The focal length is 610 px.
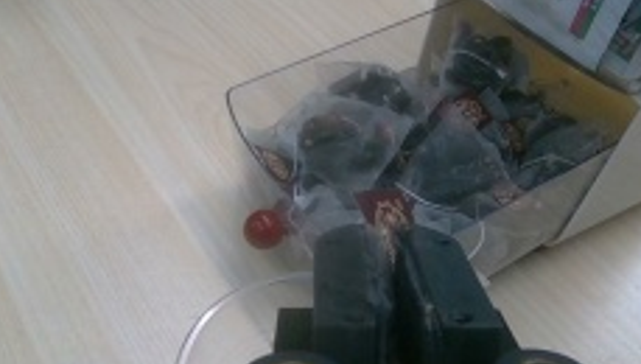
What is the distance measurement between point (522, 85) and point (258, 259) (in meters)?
0.160

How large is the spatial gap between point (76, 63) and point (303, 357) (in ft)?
1.155

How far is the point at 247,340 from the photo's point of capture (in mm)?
255

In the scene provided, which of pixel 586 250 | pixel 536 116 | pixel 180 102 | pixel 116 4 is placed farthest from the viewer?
pixel 116 4

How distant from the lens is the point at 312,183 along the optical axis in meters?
0.267

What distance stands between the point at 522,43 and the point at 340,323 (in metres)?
0.258

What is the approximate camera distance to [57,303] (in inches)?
9.97

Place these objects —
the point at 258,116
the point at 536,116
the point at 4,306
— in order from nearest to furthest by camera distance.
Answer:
the point at 4,306 < the point at 258,116 < the point at 536,116

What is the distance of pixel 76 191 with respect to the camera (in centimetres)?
30.2

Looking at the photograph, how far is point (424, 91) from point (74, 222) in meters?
0.179

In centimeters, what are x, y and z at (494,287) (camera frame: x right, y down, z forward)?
(8.6, 5.2, 29.7)

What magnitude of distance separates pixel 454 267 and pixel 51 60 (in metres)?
0.354

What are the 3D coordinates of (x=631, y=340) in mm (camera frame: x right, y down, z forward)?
(150, 76, 286)

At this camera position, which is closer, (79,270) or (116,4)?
(79,270)

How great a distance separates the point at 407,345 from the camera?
8.6 centimetres

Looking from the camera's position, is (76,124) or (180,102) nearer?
(76,124)

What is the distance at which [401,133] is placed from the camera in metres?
0.285

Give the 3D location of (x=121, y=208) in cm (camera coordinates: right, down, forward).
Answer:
(-9.7, 1.4, 29.9)

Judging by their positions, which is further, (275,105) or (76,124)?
(76,124)

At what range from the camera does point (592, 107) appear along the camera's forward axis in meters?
0.285

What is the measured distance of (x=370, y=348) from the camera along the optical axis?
0.081 meters

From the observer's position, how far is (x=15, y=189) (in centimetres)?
29.7

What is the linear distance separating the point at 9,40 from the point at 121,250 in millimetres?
192
